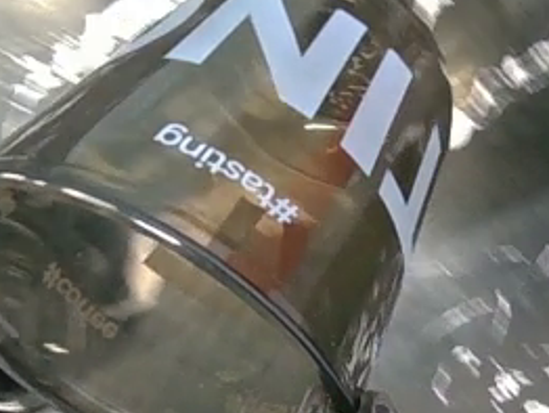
How big is the lidless cup along its longest side? Reply in plain English.
Measured end to end, the lidless cup is approximately 0.112 metres.
In the real world, how wide is the lidless cup? Reply in plain English.
Measured across, the lidless cup comes to 0.073 metres.
i need the depth for the lidless cup
Reply in plain English.
Measured from the camera, the lidless cup is 0.121 metres away.
